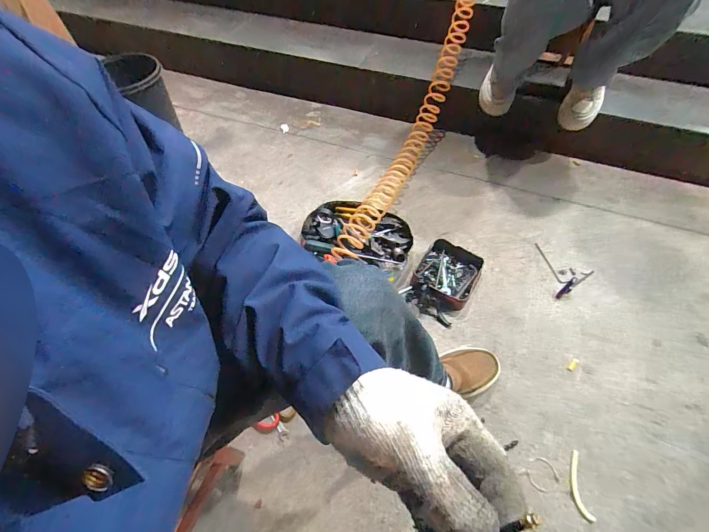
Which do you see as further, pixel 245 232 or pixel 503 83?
pixel 503 83

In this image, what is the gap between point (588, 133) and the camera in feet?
3.747

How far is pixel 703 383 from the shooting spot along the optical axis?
0.781 metres

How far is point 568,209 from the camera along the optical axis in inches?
41.60

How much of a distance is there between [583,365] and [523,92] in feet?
2.800

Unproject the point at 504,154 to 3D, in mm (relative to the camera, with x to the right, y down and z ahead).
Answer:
(545, -403, 1271)

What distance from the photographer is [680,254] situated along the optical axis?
3.101ft

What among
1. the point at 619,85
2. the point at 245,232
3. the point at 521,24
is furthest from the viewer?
the point at 619,85

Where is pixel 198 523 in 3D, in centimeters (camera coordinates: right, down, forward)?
(-30.6, 50.4, 68.6)

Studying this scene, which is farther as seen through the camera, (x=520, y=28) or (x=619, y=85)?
(x=619, y=85)

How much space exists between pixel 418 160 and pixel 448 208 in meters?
0.228

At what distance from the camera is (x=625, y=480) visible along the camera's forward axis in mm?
699

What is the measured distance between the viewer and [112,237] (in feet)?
0.728

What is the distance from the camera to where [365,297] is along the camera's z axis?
0.377 metres

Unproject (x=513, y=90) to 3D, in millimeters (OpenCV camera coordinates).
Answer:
(515, -569, 1135)

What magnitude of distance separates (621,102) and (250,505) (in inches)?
58.72

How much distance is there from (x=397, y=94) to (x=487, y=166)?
450 millimetres

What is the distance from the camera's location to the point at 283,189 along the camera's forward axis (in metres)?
1.184

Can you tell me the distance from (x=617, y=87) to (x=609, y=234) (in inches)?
18.88

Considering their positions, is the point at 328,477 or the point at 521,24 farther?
the point at 521,24

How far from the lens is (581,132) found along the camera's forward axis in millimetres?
1135

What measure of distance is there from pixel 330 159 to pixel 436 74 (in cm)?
46.7

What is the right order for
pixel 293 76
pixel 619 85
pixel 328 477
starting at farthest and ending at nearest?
pixel 293 76
pixel 619 85
pixel 328 477
